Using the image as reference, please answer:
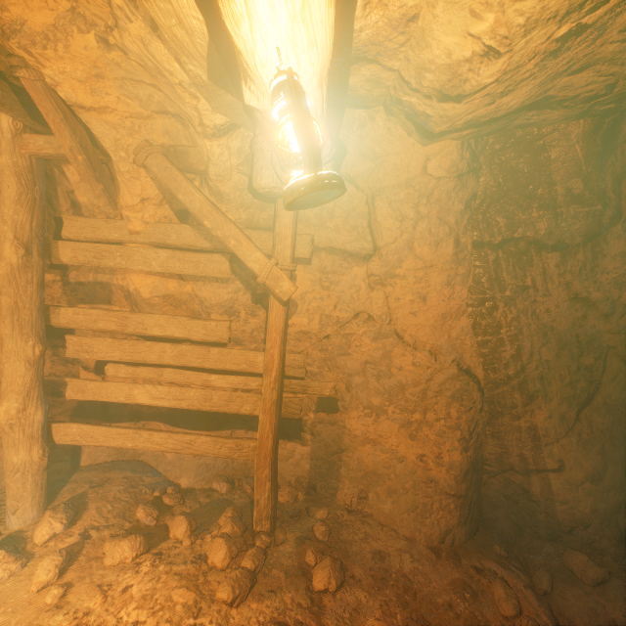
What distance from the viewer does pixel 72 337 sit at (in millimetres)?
3461

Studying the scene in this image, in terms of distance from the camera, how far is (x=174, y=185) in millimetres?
2836

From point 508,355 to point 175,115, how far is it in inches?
163

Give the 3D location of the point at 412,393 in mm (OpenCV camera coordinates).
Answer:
(1188, 965, 3744)

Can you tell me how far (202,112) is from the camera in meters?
2.51

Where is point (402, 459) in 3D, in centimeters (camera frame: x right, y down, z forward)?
(105, 172, 368)

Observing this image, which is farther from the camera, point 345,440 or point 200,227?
point 345,440

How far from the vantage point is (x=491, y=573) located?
10.3 ft

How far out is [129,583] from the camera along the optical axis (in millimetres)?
2826

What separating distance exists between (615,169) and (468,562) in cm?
434

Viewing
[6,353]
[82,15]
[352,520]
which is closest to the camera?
[82,15]

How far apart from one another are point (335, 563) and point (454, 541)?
1354mm

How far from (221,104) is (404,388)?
3371 mm

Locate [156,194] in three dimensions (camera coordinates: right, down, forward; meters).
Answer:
(-1.58, -1.20, 3.15)

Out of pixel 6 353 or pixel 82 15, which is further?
pixel 6 353

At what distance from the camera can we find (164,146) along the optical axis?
294cm

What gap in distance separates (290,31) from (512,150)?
299 cm

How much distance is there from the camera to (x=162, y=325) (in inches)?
134

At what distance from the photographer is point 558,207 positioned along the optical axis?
324 cm

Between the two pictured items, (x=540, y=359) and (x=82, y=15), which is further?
(x=540, y=359)

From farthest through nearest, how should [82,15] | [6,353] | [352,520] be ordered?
[352,520] → [6,353] → [82,15]

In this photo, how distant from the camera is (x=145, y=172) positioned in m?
2.98

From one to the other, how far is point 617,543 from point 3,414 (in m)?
6.39
